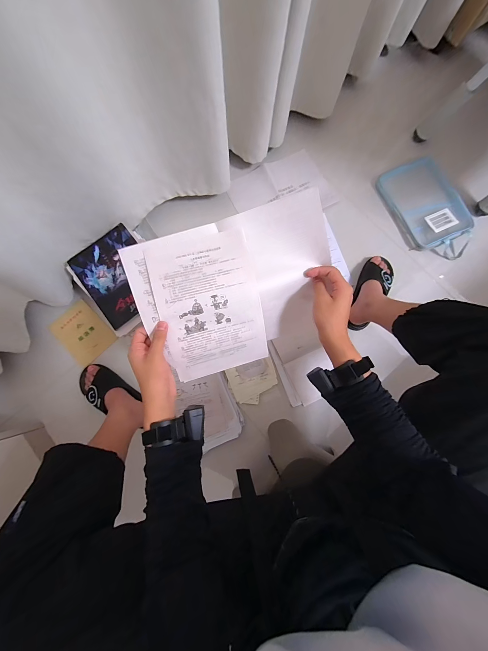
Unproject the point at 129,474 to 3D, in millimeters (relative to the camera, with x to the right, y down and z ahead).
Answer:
(-254, 330, 552)

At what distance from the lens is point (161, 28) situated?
43.9 cm

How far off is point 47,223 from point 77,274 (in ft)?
0.460

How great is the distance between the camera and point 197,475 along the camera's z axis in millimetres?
404

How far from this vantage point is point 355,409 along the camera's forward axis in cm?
41.8

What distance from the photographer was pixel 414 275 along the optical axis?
913mm

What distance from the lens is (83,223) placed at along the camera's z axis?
708 mm

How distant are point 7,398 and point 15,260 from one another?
419 millimetres

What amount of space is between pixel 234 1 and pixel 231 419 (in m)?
0.983

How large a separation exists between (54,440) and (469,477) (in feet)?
3.262

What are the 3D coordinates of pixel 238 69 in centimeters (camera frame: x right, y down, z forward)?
(-1.3, -63.9, 62.3)

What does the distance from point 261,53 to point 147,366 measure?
75.3 centimetres

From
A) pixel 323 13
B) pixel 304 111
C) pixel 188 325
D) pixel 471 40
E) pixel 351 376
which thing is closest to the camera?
pixel 351 376

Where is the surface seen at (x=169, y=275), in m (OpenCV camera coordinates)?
(-0.130, -0.087, 0.434)

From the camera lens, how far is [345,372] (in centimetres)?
41.2

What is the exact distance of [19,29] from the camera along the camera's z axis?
373 mm

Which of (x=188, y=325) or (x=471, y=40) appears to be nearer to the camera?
(x=188, y=325)

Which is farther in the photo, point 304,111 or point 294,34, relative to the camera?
point 304,111

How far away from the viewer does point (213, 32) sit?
460 mm

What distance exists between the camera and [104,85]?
0.492 metres

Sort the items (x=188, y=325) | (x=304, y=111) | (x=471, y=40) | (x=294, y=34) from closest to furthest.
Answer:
(x=188, y=325) < (x=294, y=34) < (x=304, y=111) < (x=471, y=40)

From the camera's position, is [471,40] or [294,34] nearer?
[294,34]

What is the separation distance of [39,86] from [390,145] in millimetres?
1439
